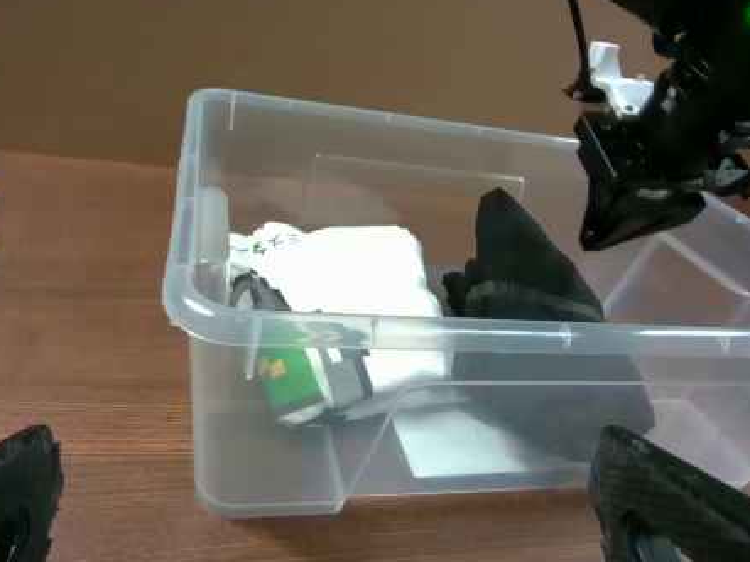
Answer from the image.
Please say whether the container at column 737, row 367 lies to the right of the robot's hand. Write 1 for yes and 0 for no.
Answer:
1
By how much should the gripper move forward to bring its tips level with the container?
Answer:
13.1 cm
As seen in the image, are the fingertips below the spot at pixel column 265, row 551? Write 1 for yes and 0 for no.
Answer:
0
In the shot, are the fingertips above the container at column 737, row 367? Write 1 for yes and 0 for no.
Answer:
0
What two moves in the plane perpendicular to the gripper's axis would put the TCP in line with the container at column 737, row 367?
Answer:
right 18.6 cm, then down 8.1 cm
